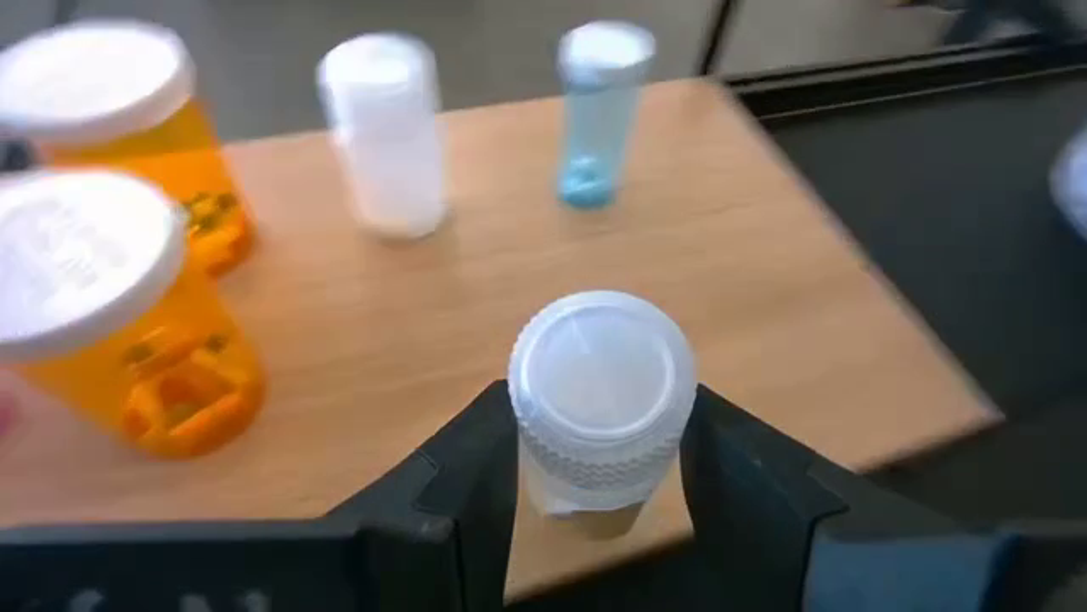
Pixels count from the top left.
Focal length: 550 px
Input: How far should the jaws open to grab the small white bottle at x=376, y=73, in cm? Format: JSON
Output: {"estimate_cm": 3.3}
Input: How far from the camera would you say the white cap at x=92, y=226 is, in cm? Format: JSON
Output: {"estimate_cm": 11.0}
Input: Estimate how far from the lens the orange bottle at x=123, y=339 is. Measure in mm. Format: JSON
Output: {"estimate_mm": 111}
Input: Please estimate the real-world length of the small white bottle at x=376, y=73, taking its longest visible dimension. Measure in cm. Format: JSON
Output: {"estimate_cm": 6.4}
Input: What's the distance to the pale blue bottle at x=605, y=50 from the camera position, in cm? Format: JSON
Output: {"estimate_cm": 17.2}
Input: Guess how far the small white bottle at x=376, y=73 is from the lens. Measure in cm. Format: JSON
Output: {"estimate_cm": 15.8}
